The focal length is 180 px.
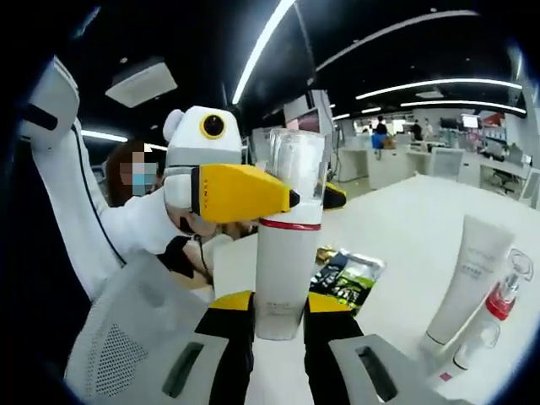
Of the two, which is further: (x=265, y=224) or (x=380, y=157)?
(x=380, y=157)

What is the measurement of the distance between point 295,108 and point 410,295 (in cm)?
477.4

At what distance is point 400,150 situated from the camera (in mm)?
1999

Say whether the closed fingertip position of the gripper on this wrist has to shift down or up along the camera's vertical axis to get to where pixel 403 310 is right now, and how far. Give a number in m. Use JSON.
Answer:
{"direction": "down", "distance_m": 0.104}

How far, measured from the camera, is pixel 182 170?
13.3cm

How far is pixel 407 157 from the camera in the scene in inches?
75.16

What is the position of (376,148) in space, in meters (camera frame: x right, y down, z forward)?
(1.577, -1.029, 2.498)

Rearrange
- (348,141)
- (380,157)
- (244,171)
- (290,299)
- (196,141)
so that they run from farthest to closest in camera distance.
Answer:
(348,141) > (380,157) > (196,141) > (290,299) > (244,171)

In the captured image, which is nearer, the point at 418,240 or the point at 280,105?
the point at 418,240

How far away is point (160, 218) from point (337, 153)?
3792 mm

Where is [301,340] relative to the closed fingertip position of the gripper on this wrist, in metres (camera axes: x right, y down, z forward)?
(0.019, 0.135, 0.082)

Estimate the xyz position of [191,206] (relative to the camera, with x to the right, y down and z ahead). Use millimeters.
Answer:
(-52, -3, 95)

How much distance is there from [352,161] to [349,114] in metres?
2.044

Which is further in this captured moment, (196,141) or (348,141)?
(348,141)

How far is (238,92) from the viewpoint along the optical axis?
118.69 inches

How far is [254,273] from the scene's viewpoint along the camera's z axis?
39.0 cm

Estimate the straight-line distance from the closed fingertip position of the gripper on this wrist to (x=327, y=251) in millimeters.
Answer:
301

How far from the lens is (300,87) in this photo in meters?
0.462

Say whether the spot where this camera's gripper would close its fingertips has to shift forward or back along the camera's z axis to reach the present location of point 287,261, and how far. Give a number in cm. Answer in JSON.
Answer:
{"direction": "back", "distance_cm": 4.4}

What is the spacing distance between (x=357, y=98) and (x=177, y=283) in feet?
18.410

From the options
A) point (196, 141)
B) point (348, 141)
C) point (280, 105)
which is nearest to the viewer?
point (196, 141)

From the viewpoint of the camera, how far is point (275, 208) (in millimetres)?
63

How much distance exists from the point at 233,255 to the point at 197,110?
41.6 centimetres

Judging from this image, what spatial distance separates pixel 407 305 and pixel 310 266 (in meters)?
0.257

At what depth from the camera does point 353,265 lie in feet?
1.097

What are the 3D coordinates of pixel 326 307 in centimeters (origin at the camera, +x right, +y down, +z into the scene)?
(2.5, 5.2, 8.3)

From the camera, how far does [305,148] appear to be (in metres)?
0.071
